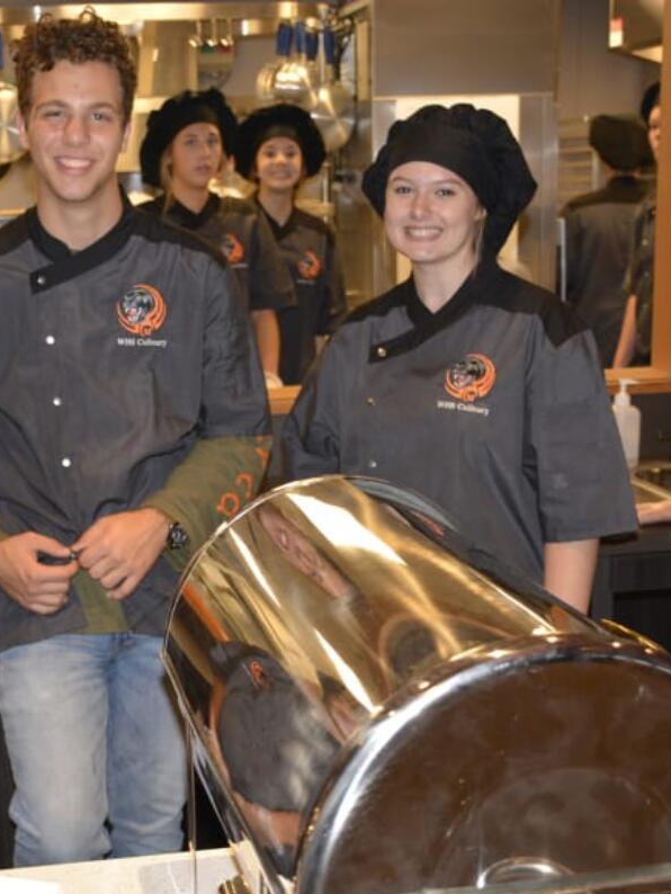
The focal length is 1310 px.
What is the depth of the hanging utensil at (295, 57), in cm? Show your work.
Edges: (299, 21), (293, 102)
Real size ≈ 28.4 cm
Size in the image = √((299 - 293)² + (102 - 21)²) = 81 px
Depth = focal length × real size / size in the image = 1310 × 28.4 / 81 = 459.3 cm
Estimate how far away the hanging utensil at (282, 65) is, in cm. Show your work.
Edges: (281, 21), (283, 101)
Real size ≈ 28.5 cm
Size in the image = √((283 - 281)² + (101 - 21)²) = 80 px
Depth = focal length × real size / size in the image = 1310 × 28.5 / 80 = 466.7 cm
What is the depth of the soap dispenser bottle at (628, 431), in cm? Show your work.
Edges: (618, 383), (639, 461)
Real size ≈ 16.5 cm
Size in the image = √((639 - 618)² + (461 - 383)²) = 81 px
Depth = focal length × real size / size in the image = 1310 × 16.5 / 81 = 266.9 cm
